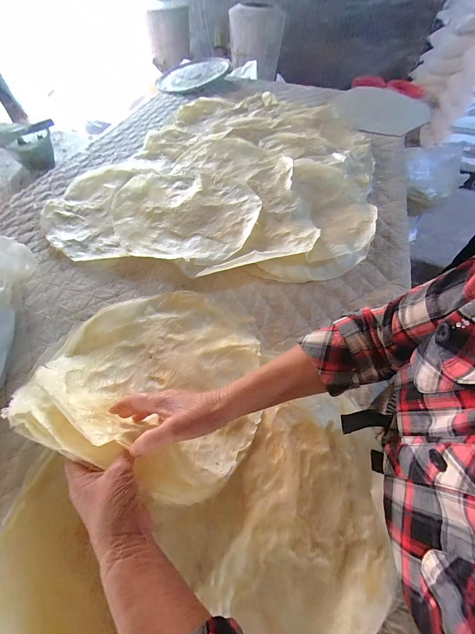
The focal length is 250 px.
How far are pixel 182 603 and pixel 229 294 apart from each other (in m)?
0.45

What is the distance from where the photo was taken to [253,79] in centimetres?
112.6

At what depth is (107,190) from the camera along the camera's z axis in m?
0.69

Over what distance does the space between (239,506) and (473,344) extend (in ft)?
1.13

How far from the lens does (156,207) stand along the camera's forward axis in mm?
643

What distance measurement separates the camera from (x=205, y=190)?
687 mm

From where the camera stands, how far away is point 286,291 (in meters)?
0.56

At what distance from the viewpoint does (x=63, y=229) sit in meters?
0.63

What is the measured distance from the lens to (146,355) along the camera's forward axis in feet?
1.56

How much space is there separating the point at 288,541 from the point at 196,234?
587mm

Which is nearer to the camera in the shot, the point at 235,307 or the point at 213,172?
the point at 235,307

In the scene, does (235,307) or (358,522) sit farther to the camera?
(235,307)

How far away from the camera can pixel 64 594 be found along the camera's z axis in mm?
311

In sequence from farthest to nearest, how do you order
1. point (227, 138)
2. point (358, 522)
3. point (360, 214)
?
point (227, 138)
point (360, 214)
point (358, 522)

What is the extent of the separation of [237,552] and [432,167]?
1.68 m

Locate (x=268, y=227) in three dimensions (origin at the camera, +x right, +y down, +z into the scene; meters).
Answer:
(0.075, -0.217, 0.615)

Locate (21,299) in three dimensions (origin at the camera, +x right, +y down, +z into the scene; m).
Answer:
(-0.454, -0.036, 0.533)

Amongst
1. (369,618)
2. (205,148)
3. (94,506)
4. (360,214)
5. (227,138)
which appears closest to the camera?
(94,506)

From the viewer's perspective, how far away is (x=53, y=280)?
561 mm

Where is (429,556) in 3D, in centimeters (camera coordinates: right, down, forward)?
(13.9, 17.3, 18.3)

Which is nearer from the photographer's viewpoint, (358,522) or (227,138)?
(358,522)

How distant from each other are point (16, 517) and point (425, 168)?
1.80 metres

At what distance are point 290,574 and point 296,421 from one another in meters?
0.18
